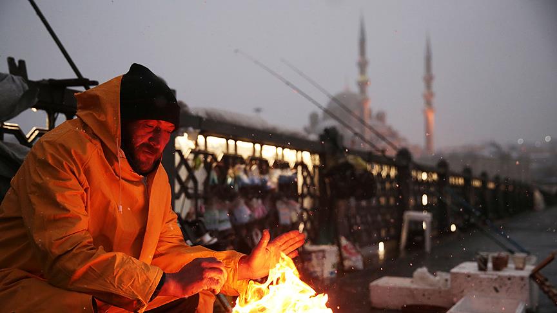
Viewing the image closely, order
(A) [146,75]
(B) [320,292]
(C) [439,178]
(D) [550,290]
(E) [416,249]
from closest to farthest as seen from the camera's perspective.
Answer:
1. (A) [146,75]
2. (D) [550,290]
3. (B) [320,292]
4. (E) [416,249]
5. (C) [439,178]

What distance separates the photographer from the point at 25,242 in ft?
7.57

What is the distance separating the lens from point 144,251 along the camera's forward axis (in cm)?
265

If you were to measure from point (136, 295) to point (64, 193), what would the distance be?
542 mm

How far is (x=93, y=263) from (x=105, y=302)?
0.24 metres

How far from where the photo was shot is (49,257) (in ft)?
6.91

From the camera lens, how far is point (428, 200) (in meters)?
16.4

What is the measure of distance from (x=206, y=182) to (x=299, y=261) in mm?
1646

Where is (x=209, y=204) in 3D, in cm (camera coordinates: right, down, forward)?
(-84, 59, 616)

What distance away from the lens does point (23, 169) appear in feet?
7.43

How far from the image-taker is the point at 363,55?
73.5 meters

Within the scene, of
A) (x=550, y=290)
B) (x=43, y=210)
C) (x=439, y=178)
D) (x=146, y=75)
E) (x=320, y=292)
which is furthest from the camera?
(x=439, y=178)

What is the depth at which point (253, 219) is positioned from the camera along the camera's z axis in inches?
265

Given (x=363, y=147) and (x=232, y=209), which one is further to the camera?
(x=363, y=147)

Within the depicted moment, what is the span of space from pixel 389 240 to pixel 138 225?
11.3 m

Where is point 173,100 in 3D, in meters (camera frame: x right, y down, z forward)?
(-0.55, -0.29, 2.60)

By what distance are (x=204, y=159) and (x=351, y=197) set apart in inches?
117

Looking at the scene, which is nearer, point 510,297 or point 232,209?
point 510,297

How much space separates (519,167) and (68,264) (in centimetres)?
6434

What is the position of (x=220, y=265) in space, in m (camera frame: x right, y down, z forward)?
(-0.28, 0.51, 2.38)

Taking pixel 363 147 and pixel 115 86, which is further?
pixel 363 147

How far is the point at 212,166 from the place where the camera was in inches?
250

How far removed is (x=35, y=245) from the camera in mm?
2125
